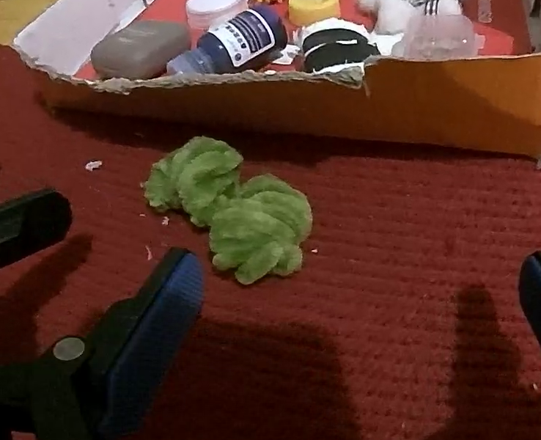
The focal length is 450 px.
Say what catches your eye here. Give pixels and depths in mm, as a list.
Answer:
- toy (230,207): 151 mm

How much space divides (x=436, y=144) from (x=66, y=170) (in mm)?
181

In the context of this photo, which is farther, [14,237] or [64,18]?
[64,18]

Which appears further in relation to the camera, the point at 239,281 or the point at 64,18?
the point at 64,18

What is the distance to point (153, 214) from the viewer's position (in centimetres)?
18.9

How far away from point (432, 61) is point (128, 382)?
0.378 ft

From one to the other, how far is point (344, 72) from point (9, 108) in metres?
0.249

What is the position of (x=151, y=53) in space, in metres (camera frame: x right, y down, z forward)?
(-0.066, -0.084, 0.221)

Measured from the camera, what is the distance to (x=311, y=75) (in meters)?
0.135

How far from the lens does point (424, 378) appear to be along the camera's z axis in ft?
0.417

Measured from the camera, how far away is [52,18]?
23.4 centimetres

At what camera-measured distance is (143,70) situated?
22.1 cm

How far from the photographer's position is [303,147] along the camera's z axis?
189 mm

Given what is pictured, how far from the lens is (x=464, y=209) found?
15.5 cm

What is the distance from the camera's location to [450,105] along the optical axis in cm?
13.7

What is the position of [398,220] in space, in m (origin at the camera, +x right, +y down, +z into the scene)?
(0.046, 0.001, 0.160)

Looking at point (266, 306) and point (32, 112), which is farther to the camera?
point (32, 112)

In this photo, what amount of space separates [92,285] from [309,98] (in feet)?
0.376
